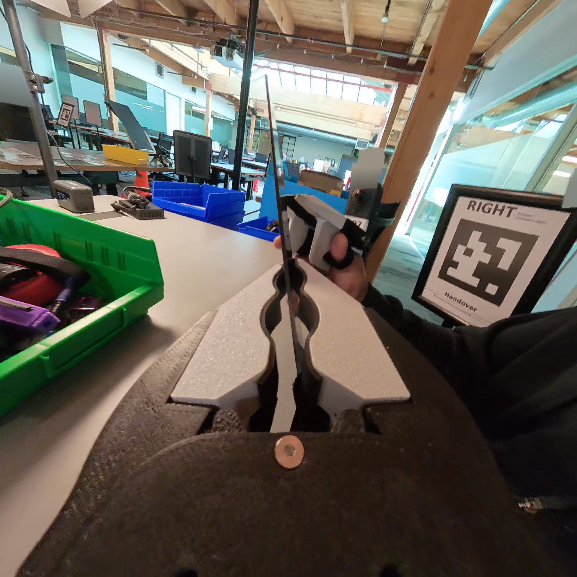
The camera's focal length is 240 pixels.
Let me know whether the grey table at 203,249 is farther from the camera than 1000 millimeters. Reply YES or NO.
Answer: NO
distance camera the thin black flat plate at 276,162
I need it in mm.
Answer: Around 133 millimeters
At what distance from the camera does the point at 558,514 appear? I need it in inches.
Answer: Around 7.2 inches
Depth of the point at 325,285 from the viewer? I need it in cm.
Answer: Around 10.8 centimeters
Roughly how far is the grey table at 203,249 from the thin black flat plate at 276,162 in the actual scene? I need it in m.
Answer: Around 0.459 meters
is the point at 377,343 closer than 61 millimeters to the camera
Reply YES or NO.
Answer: NO
